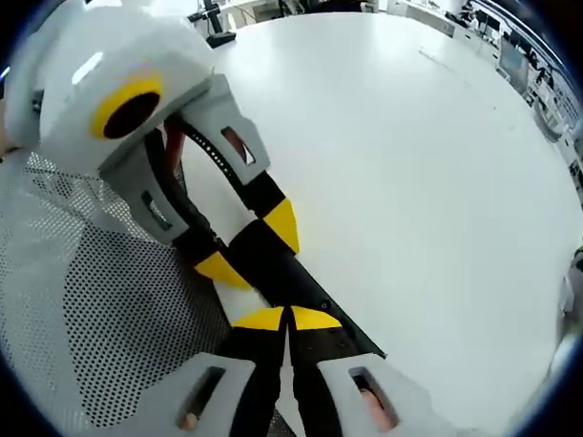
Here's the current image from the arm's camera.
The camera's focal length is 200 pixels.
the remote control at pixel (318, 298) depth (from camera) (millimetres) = 140
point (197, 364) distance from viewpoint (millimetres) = 50
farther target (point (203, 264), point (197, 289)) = point (197, 289)
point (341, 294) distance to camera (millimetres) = 152
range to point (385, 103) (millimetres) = 226
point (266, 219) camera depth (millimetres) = 134
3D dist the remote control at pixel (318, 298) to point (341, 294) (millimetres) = 24
